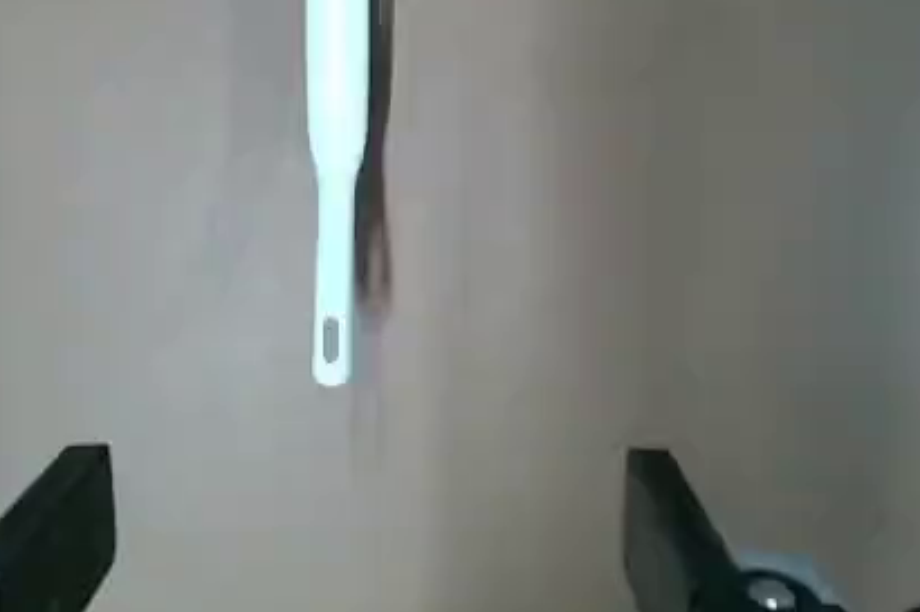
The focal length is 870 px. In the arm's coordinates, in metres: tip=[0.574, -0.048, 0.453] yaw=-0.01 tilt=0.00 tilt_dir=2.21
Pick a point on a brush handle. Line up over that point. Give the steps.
Brush handle: at (335, 196)
Where the gripper would land: (422, 174)
Offset right in the picture: about -0.054 m
Offset up in the picture: about -0.008 m
Picture right, in the arm's axes = (cos(yaw), sin(yaw)) = (cos(-0.01), sin(-0.01)) = (1.000, -0.010)
Picture up, in the arm's axes = (-sin(yaw), cos(yaw)) = (0.010, 1.000)
Move = offset right * picture right + offset up * picture up = -0.054 * (1.000, -0.010) + (-0.008) * (0.010, 1.000) = (-0.054, -0.007) m
Goal = tip + move = (0.574, -0.048) + (-0.054, -0.007) = (0.520, -0.055) m
Length of the move = sqrt((-0.054)^2 + (-0.007)^2) = 0.054 m
Lined up before the move (within 0.02 m)? 0.054 >= 0.02, so no
